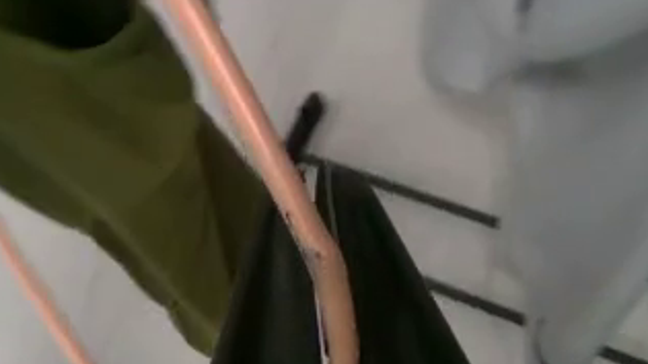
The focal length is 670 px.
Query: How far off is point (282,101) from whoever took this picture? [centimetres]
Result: Approx. 135.0 cm
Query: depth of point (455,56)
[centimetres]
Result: Approx. 87.1 cm
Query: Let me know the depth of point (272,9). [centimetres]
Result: Approx. 145.8 cm
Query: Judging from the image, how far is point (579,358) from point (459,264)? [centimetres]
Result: Approx. 46.0 cm
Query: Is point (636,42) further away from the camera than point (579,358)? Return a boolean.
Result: False
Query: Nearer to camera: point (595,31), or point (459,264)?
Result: Point (595,31)
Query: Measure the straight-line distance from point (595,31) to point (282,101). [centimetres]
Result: Approx. 95.8 cm
